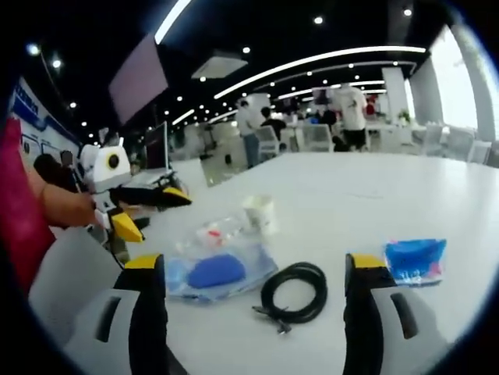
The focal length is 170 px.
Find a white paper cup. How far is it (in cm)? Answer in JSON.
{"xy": [266, 210], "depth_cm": 35.0}
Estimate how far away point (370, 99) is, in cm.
375.7
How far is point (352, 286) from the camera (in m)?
0.066
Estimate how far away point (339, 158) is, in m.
0.857
